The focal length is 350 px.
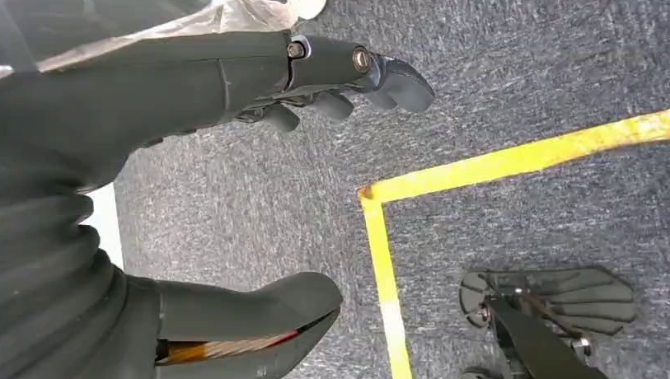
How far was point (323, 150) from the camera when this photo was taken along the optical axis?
2.547ft

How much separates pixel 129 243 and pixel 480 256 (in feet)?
3.952

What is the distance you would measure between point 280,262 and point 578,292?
600 millimetres

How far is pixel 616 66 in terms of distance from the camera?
481 mm

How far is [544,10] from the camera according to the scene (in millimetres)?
531

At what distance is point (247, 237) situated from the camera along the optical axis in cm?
91.9

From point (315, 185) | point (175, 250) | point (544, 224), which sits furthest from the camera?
point (175, 250)

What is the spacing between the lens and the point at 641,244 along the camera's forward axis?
0.469 m

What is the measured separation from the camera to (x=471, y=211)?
599 mm

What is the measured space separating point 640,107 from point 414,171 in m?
0.336

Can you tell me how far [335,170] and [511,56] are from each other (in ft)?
1.270

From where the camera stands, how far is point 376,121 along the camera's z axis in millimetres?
701

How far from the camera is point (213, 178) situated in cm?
99.4

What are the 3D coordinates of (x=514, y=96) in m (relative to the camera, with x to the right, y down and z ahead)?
(0.286, -0.148, 0.556)

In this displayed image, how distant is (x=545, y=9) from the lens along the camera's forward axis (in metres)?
0.530

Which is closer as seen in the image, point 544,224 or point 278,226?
point 544,224

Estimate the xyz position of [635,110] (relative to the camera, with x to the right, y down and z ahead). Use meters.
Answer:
(0.408, -0.107, 0.469)

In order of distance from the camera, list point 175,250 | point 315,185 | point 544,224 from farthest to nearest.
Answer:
point 175,250 > point 315,185 > point 544,224

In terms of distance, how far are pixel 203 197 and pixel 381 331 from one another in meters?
0.625

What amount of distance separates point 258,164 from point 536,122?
61.5 cm

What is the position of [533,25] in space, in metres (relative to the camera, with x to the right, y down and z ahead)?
(0.307, -0.254, 0.539)

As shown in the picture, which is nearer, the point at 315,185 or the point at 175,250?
the point at 315,185

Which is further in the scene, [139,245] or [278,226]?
[139,245]
